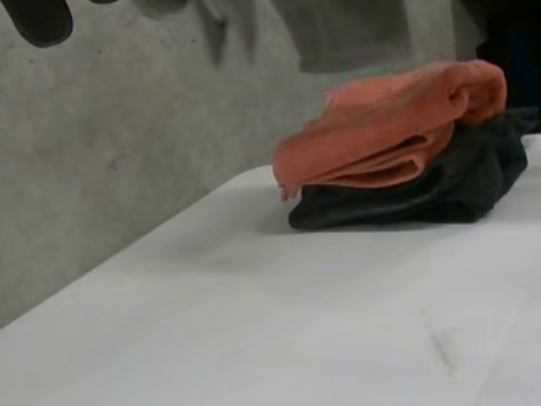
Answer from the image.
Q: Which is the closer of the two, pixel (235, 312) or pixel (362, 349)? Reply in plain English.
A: Of pixel (235, 312) and pixel (362, 349), the one in front from the camera's view is pixel (362, 349).
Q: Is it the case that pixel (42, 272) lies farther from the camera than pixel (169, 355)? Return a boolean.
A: True
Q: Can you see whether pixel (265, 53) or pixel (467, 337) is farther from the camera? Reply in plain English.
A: Comparing how far pixel (265, 53) and pixel (467, 337) are from the camera, the farther is pixel (265, 53).
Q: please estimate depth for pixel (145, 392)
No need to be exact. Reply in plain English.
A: From where the picture was taken, pixel (145, 392) is about 477 millimeters away.
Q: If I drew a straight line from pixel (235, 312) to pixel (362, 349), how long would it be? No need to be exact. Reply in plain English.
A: Straight-line distance, pixel (235, 312) to pixel (362, 349): 148 millimeters.
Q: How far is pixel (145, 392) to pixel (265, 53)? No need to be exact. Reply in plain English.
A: Between pixel (145, 392) and pixel (265, 53), the distance is 721 millimeters.
